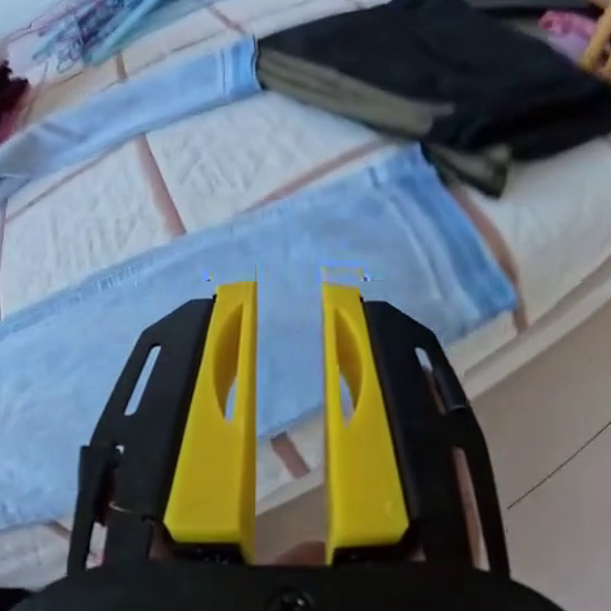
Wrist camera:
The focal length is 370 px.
the surface at (x=543, y=102) distance from the surface at (x=420, y=157)	11 centimetres
more distant of the surface at (x=543, y=102) / the surface at (x=45, y=255)	The surface at (x=45, y=255)
closer to viewer the surface at (x=382, y=131) vs the surface at (x=114, y=105)	The surface at (x=382, y=131)
lens-to-surface at (x=577, y=440) distance	70 centimetres
depth at the surface at (x=420, y=157)	26 centimetres
the surface at (x=336, y=276) camera range	23 centimetres
